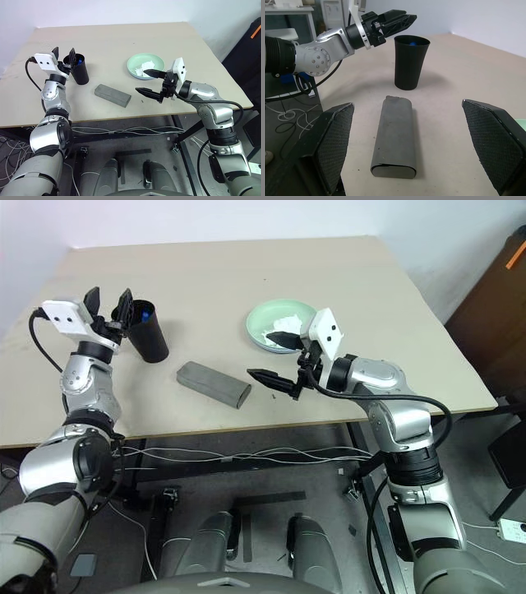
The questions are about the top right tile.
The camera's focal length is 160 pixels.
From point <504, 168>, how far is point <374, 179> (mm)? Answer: ~186 mm
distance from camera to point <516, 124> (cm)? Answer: ~6.7 cm
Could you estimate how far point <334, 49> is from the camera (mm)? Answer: ~312 mm
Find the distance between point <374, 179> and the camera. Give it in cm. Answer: ~21.6 cm
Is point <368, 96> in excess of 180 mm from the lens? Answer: Yes
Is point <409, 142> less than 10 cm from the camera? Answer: No
